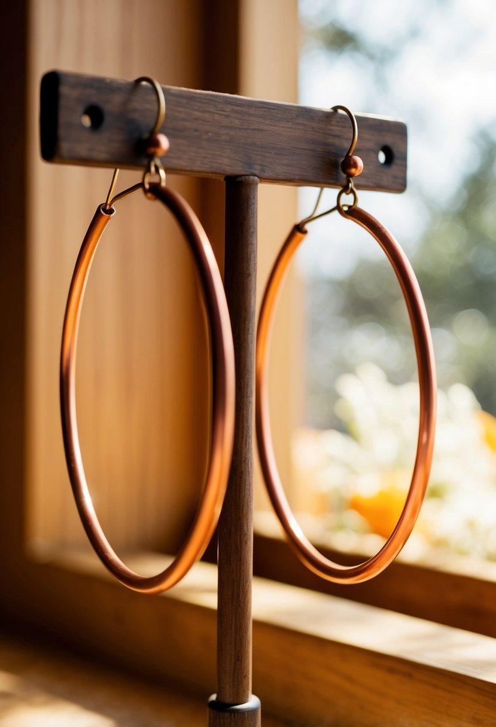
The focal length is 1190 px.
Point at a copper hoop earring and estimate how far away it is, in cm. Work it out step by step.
Location: (220, 379)
Edge pixels: (155, 85), (155, 590)
Span in pixels = 590 - 85 = 505 px
Actual span ≈ 6.5 cm
Depth = focal length · actual span / span in pixels = 1190 · 6.5 / 505 = 15.3 cm
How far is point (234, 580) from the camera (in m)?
0.171
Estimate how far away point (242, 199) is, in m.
0.169
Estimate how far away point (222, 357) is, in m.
0.151
